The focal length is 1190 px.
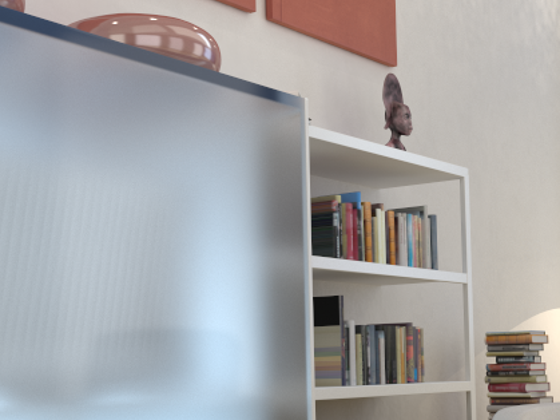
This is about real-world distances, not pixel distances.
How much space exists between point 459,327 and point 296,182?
2.55 meters

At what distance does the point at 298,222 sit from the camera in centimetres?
373

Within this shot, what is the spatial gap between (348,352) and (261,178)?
1.09 m

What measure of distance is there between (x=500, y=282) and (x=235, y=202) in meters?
3.31

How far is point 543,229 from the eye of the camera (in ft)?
23.0

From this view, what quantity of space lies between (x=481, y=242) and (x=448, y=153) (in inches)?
22.0

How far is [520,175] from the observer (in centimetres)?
681

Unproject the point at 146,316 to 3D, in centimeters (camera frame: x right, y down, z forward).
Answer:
(-35, 28, 310)

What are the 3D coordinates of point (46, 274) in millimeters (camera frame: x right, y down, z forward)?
(-561, 156, 2830)

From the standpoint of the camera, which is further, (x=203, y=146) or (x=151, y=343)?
(x=203, y=146)

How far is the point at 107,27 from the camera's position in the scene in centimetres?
343

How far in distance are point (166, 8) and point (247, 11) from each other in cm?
48

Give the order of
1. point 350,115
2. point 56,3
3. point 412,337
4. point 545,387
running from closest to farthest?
point 56,3 → point 412,337 → point 350,115 → point 545,387

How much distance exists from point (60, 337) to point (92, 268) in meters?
0.21

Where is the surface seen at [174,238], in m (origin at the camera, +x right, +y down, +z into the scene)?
(-0.29, 0.08, 3.23)

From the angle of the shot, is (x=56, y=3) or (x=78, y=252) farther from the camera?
(x=56, y=3)

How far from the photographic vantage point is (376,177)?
16.9 ft

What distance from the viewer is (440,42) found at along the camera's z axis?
6134 millimetres

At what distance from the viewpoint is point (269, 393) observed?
3512 millimetres

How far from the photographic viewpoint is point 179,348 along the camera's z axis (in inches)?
126

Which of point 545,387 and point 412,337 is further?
point 545,387

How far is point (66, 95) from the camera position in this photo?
2.95 meters

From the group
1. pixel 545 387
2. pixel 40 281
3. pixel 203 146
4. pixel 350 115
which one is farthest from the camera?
pixel 545 387
